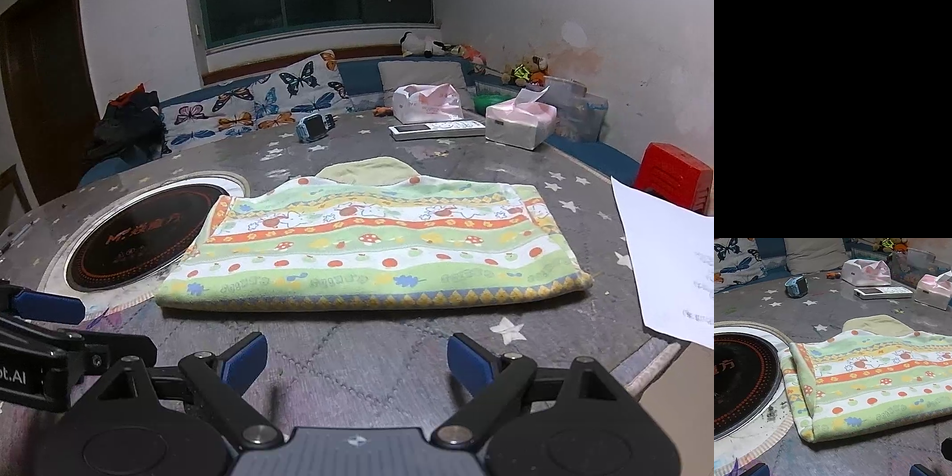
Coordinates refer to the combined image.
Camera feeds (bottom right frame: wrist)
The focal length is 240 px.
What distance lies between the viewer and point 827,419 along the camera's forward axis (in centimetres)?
20.3

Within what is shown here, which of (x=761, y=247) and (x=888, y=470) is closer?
(x=888, y=470)

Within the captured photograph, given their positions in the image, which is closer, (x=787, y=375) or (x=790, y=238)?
(x=787, y=375)

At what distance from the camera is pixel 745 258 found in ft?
5.664

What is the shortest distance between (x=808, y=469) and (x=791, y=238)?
7.053 feet

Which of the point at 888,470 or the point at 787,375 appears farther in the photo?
the point at 787,375

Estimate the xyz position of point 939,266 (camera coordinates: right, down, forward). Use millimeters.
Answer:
(816, -756, 1664)

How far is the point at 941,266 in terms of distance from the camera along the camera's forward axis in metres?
1.689

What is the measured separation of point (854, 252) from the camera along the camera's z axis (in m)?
2.259

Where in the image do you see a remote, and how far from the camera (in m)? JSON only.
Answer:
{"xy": [881, 292], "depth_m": 0.547}

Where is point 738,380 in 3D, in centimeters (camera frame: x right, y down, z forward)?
(-11.8, 2.6, 28.0)

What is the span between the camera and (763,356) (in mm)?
327

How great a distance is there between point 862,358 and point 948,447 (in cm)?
14.9

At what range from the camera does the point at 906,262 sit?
1.747m

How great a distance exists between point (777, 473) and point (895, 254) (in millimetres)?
1978

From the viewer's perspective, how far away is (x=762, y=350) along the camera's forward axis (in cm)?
33.9

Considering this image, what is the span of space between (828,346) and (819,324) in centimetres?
10.5

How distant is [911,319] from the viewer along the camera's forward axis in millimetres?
462
